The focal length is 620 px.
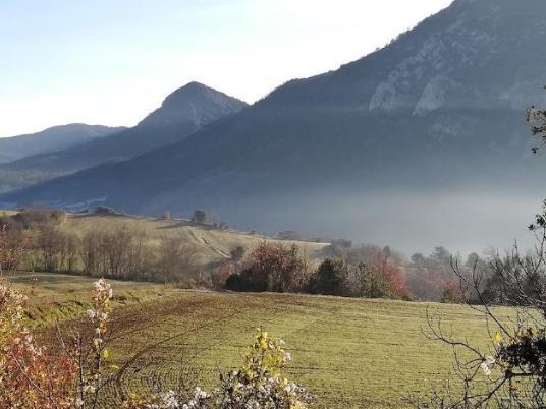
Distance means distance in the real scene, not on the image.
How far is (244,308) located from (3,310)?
39.2 meters

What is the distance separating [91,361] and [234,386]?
273cm

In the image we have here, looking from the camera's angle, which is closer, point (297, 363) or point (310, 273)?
point (297, 363)

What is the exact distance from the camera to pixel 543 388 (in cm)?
885

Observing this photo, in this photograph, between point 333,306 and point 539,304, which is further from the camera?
point 333,306

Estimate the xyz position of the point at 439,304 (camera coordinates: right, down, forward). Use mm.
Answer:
(14538, 8881, 57336)

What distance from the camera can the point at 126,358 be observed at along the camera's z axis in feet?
99.5

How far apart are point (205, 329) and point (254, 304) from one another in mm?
11988

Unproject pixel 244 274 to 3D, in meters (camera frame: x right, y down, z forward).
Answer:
(-3.23, 7.42, 66.65)

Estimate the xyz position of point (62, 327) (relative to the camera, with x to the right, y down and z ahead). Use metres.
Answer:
(-12.63, 7.32, 36.18)

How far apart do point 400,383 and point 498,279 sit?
63.2 feet

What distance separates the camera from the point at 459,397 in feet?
81.5

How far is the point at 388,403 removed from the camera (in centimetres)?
2529

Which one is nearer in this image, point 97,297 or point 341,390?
point 97,297

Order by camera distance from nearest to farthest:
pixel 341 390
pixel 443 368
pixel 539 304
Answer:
pixel 539 304, pixel 341 390, pixel 443 368

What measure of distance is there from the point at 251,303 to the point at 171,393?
4365cm

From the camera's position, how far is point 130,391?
2298 cm

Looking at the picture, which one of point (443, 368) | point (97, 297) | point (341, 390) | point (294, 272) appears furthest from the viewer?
point (294, 272)

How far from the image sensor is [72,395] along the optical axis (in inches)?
365

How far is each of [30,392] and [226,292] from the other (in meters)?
50.1

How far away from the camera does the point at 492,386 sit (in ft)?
81.0

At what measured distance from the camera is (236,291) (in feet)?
207

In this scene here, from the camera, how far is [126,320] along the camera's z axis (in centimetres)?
4146
